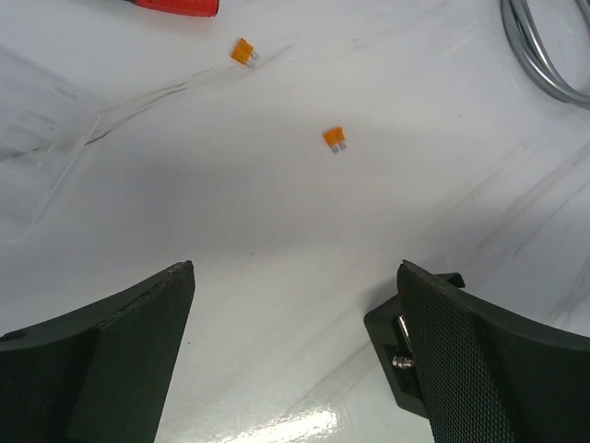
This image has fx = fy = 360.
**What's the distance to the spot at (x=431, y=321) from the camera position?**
113 mm

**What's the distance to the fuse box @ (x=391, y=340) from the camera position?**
271 mm

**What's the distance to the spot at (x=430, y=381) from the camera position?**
114 mm

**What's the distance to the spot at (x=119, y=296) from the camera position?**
103 mm

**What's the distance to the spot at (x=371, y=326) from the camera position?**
279 mm

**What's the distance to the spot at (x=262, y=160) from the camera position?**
274 mm

